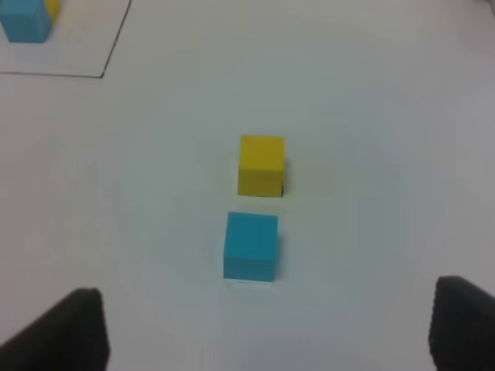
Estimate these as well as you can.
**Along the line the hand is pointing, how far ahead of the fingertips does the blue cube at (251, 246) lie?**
222 millimeters

